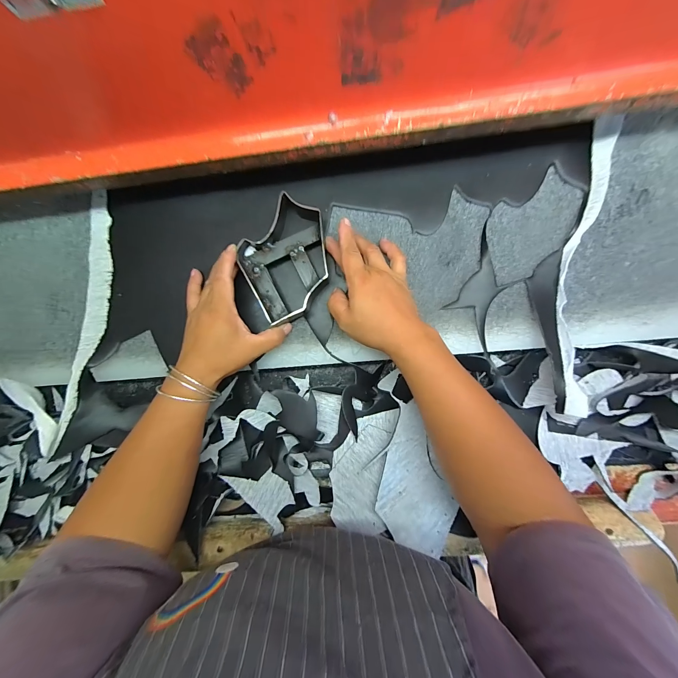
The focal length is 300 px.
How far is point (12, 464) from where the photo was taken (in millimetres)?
394

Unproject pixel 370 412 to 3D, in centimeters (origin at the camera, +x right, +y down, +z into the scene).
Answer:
(3.9, 9.2, 36.9)

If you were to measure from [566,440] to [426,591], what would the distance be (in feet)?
0.848

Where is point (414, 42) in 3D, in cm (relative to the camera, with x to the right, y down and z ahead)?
(6.1, -23.8, 23.7)

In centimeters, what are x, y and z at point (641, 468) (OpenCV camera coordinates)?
(35.8, 15.3, 35.0)

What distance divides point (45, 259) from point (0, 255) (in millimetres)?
72

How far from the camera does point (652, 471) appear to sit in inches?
13.59

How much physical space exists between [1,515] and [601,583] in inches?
24.79

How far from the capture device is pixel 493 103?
11.49 inches

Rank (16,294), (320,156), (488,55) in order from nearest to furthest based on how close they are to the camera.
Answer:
1. (488,55)
2. (320,156)
3. (16,294)

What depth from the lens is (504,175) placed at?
1.165 ft

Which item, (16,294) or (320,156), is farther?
(16,294)

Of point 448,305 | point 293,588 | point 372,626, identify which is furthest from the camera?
point 448,305

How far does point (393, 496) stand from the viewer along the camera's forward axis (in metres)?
0.338

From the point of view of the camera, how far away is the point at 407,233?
0.365 m

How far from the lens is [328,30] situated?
22.3 cm

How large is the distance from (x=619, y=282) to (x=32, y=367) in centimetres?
73.8

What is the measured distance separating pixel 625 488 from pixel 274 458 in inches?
16.56

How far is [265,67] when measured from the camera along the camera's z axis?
246 millimetres

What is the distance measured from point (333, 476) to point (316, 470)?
0.030 metres

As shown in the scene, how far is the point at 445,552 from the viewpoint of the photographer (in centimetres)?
32.8

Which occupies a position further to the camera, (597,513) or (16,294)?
(16,294)

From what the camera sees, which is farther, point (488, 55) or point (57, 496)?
point (57, 496)
